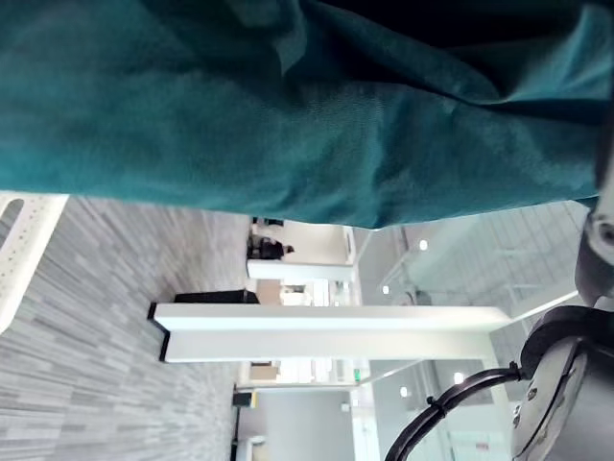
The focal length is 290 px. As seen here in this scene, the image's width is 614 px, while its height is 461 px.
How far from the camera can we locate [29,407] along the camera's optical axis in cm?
106.9

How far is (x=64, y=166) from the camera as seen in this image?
3.72 inches

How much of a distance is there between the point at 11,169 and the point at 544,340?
0.666 feet

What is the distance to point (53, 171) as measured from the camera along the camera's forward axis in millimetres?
96

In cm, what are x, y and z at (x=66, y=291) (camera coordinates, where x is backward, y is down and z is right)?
(-127.8, 23.6, -109.7)

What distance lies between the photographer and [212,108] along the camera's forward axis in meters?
0.09

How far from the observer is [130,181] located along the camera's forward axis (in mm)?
99

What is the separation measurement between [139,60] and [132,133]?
21mm

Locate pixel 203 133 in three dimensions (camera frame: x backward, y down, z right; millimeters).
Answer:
(-91, -33, -35)

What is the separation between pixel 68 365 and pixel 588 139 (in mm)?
1818

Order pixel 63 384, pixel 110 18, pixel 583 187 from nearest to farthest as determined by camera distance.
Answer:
pixel 110 18 → pixel 583 187 → pixel 63 384

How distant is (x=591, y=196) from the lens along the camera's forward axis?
4.66 inches

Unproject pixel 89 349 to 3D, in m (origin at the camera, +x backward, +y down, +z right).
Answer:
(-1.463, 0.561, -1.140)

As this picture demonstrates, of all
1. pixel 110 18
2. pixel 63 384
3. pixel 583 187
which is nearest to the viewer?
pixel 110 18

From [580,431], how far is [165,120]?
0.603 feet

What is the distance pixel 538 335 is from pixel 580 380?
24 mm

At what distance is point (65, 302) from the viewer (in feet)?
4.18

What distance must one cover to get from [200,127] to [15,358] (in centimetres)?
144.8

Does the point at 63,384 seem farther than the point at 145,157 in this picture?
Yes

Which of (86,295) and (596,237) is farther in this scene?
(86,295)

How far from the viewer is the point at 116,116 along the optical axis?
0.09m

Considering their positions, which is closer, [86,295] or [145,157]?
[145,157]

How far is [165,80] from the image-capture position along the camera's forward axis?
0.08 meters
